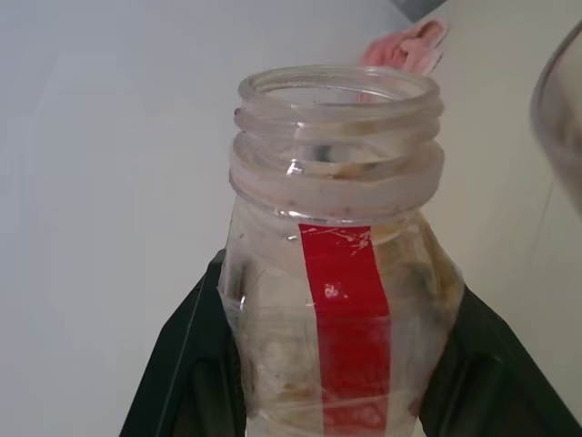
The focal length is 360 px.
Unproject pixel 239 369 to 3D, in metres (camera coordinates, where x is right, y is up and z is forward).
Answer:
(-0.009, -0.027, 0.066)

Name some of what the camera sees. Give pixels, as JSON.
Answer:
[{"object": "red label strip", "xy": [343, 300]}]

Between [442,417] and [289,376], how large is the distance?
0.102 ft

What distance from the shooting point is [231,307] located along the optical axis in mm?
66

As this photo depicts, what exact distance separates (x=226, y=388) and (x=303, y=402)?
1.4cm

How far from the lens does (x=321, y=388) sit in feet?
0.21

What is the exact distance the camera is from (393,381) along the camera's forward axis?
0.06 m

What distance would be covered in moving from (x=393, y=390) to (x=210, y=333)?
0.113 ft

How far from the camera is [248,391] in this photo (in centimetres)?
6.8

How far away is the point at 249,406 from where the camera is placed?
0.229 feet

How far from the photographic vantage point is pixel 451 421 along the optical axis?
0.07 meters

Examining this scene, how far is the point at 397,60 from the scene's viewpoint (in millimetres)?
565

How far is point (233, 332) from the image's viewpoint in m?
0.07

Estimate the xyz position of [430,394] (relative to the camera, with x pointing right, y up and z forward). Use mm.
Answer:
(28, -34, 70)

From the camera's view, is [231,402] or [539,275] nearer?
[231,402]

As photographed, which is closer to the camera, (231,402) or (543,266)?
(231,402)

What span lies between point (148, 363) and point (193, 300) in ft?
0.05
